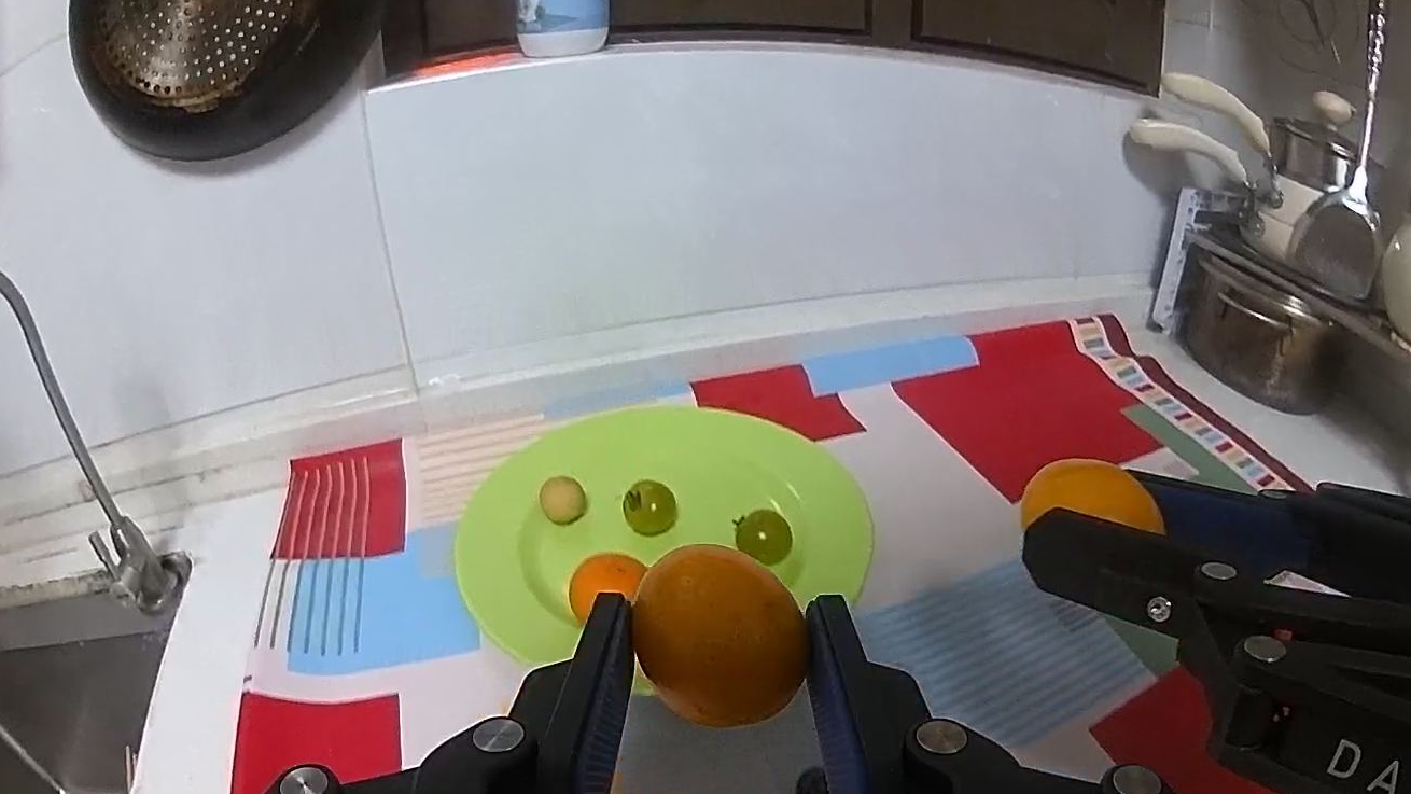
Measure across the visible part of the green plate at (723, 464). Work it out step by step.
Physical size ≈ 22.2 cm
Opposite edges: (454, 564), (853, 478)
Apparent size = √((853 - 454)² + (564 - 478)²) = 408 px
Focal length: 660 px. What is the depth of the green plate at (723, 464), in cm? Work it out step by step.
Distance from the camera = focal length × physical size / apparent size = 660 × 22.2 / 408 = 35.9 cm
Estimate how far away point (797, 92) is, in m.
0.393
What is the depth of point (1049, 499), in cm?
14.0
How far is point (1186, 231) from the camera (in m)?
0.524
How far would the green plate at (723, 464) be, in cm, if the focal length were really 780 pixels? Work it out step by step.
Distance from the camera = focal length × physical size / apparent size = 780 × 22.2 / 408 = 42.4 cm
